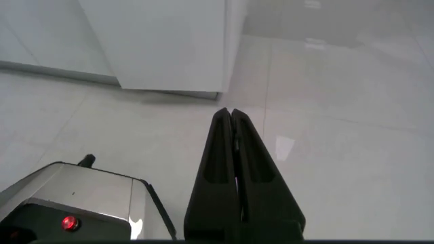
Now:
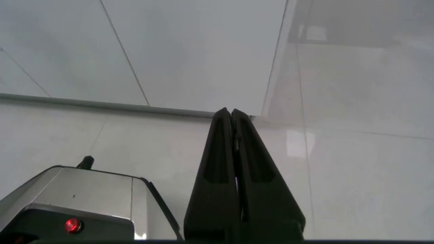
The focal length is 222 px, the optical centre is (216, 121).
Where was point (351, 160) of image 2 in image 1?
[300, 138]
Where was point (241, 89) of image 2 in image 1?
[201, 65]
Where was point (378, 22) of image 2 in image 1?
[349, 26]
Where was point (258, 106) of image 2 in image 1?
[218, 83]
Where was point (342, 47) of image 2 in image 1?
[312, 45]
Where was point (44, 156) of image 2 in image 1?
[30, 117]
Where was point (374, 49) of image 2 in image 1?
[341, 48]
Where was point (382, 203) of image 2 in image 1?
[319, 174]
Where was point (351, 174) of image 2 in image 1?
[297, 149]
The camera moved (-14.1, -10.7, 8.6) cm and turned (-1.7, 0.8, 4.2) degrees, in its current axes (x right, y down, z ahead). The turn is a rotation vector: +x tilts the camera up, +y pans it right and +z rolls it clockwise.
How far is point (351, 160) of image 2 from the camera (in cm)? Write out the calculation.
In image 1: (300, 138)
Lens distortion: small
Without the rotation = (300, 138) rotated by (1.7, -0.8, -4.2) degrees = (297, 125)
Parallax in x = 297 - 351 = -54 px
Pixels from centre = 297 - 216 = 81 px
Depth = (focal length * move right - pixels from centre * move ahead) / parallax = (222 * (-14.1) - 81 * 8.6) / (-54) = (-3130.2 - 696.6) / (-54) = -3826.8 / (-54) = 70.9 cm
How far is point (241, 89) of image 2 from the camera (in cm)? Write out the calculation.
In image 1: (201, 65)
Lens distortion: small
Without the rotation = (201, 65) rotated by (1.7, -0.8, -4.2) degrees = (193, 59)
Parallax in x = 193 - 241 = -48 px
Pixels from centre = 193 - 216 = -23 px
Depth = (focal length * move right - pixels from centre * move ahead) / parallax = (222 * (-14.1) - (-23) * 8.6) / (-48) = (-3130.2 - (-197.8)) / (-48) = -2932.4 / (-48) = 61.1 cm
